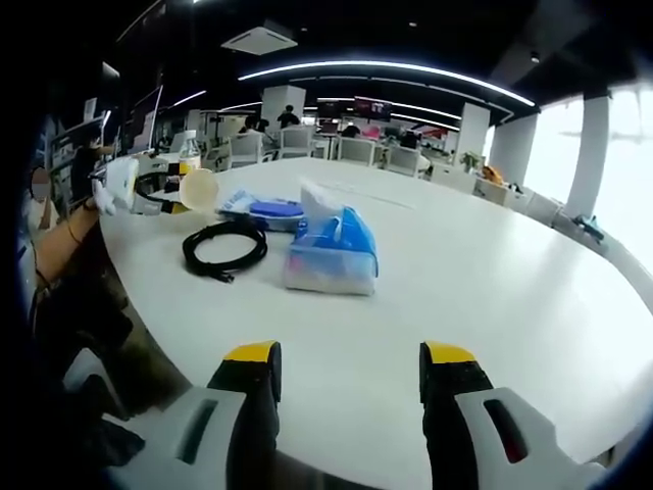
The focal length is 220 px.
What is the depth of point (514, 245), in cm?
46.0
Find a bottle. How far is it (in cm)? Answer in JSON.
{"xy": [189, 153], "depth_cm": 36.1}
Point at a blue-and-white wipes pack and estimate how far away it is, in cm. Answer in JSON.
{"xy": [332, 254], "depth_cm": 22.5}
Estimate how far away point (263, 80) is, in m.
4.102
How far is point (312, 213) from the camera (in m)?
0.267
